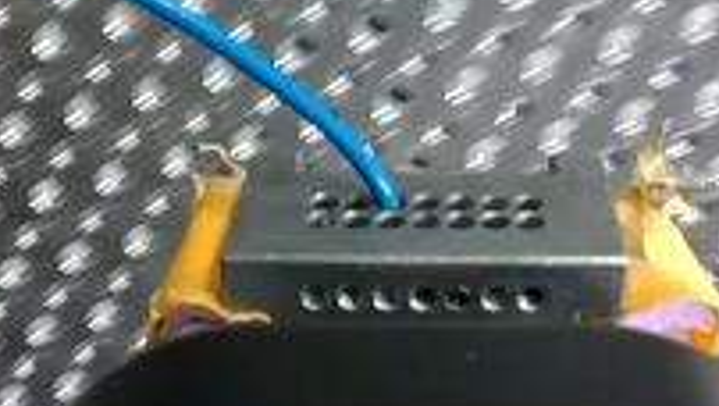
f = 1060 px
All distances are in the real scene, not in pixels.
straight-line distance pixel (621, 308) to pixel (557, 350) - 1.3 inches
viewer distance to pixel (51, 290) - 12.6 inches
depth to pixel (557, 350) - 3.3 inches
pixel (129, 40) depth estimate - 11.0 inches
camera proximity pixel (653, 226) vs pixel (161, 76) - Pixel (653, 226)
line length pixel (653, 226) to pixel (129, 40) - 7.4 inches
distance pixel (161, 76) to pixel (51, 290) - 3.1 inches
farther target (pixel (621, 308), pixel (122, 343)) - Pixel (122, 343)
